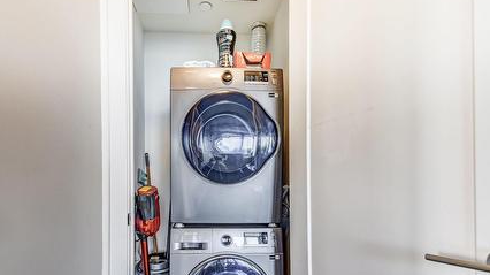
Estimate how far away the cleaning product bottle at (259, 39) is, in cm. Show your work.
Opposite edges: (258, 21), (257, 53)
Actual span ≈ 26.4 cm
Span in pixels = √((258 - 257)² + (53 - 21)²) = 32 px
Focal length ≈ 250 px
Depth = focal length × actual span / span in pixels = 250 × 26.4 / 32 = 206.2 cm
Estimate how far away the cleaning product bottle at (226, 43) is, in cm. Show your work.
Opposite edges: (226, 19), (226, 67)
Actual span ≈ 32.1 cm
Span in pixels = 67 - 19 = 48 px
Depth = focal length × actual span / span in pixels = 250 × 32.1 / 48 = 167.2 cm
